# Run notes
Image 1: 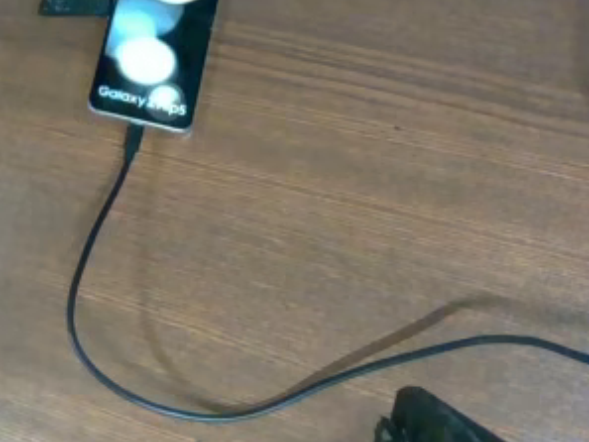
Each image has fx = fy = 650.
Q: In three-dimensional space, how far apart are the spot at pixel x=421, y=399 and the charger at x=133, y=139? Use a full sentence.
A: As the crow flies, the spot at pixel x=421, y=399 to the charger at x=133, y=139 is 36.2 centimeters.
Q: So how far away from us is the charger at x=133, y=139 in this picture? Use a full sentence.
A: In camera coordinates, the charger at x=133, y=139 has a depth of 42.4 centimeters.
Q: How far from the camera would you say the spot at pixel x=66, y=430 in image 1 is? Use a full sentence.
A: In camera coordinates, the spot at pixel x=66, y=430 in image 1 has a depth of 38.5 centimeters.
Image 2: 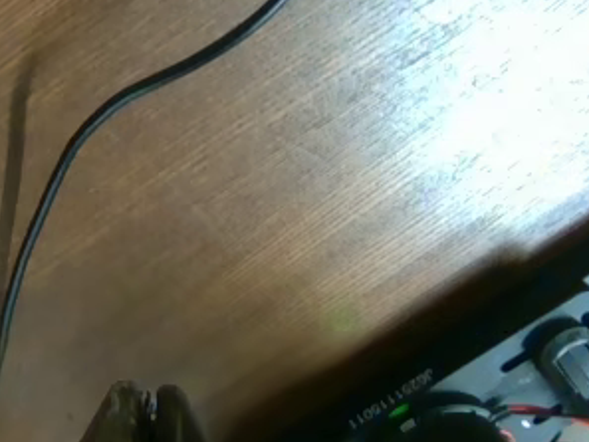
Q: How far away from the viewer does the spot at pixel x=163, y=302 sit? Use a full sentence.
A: From the lens, the spot at pixel x=163, y=302 is about 27.9 centimeters away.
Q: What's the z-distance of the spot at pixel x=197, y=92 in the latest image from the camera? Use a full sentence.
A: The distance between the lens and the spot at pixel x=197, y=92 in the latest image is 24.3 centimeters.
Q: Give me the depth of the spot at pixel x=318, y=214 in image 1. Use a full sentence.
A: The distance between the lens and the spot at pixel x=318, y=214 in image 1 is 41.2 centimeters.
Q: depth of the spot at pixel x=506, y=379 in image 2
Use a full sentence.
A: The spot at pixel x=506, y=379 in image 2 is at a depth of 31.1 centimeters.
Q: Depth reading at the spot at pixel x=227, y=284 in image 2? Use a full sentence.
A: From where the picture was taken, the spot at pixel x=227, y=284 in image 2 is about 28.5 centimeters away.
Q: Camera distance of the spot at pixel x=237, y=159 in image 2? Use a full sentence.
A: The depth of the spot at pixel x=237, y=159 in image 2 is 26.1 centimeters.
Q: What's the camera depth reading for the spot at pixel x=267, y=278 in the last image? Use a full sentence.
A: The spot at pixel x=267, y=278 in the last image sits 29.0 centimeters from the camera.
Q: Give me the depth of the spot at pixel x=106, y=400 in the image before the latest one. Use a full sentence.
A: The spot at pixel x=106, y=400 in the image before the latest one appears at a camera distance of 38.8 centimeters.
